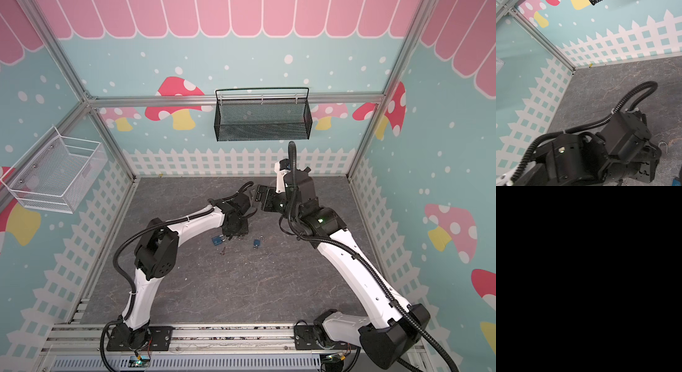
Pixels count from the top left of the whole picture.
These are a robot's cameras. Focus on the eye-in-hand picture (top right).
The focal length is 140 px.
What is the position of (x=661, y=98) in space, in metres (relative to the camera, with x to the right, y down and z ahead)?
(0.250, 0.018, 0.448)

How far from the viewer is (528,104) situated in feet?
2.582

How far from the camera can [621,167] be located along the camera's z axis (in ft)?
0.794

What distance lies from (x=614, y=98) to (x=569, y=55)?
0.428 m

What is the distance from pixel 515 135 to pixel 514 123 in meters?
0.054

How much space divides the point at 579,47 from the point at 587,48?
0.050m

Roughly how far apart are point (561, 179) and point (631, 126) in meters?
0.111

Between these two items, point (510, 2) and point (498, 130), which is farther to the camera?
point (498, 130)

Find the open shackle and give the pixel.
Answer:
(663, 146)

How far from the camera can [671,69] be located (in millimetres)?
473

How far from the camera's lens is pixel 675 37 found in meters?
0.472

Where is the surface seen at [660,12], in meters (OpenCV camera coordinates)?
(0.236, -0.248, 0.429)

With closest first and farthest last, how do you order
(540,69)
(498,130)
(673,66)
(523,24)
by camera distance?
(673,66) → (498,130) → (523,24) → (540,69)

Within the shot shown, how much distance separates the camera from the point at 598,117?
591 mm

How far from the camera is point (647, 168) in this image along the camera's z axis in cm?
27.4

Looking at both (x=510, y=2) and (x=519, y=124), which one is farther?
(x=519, y=124)

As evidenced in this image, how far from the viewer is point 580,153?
0.214 metres

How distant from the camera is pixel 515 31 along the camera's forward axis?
0.745 meters
